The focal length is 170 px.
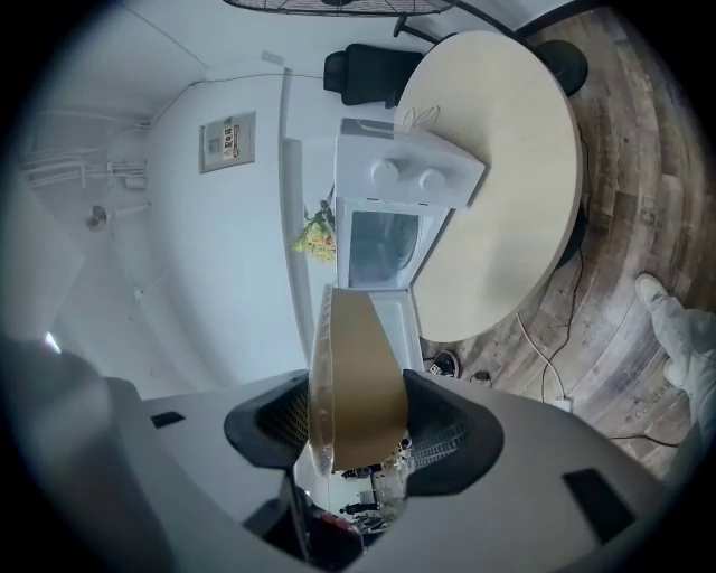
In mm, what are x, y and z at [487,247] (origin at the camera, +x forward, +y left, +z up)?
(252, -222, 71)

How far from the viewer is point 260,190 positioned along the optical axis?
1.138 m

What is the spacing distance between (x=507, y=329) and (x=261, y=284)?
6.652ft

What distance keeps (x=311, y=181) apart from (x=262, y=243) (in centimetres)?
68.6

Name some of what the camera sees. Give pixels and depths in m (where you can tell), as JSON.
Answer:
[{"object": "microwave", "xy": [391, 217], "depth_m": 0.595}, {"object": "container", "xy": [355, 374]}]

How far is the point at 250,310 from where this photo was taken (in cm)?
163.3

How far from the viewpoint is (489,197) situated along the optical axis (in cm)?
22.9

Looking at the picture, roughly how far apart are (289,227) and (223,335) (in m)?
1.587

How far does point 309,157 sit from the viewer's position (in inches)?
46.48

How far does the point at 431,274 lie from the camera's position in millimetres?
456

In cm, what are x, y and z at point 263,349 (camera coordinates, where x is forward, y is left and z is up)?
(191.2, 124.1, -78.8)

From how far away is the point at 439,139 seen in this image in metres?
0.265

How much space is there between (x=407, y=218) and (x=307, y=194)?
1.219 meters

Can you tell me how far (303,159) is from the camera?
46.52 inches

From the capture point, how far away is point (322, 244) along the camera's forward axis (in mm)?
384

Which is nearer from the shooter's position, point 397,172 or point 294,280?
point 397,172

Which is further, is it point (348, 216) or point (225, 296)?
point (225, 296)

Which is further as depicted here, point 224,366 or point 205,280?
point 224,366
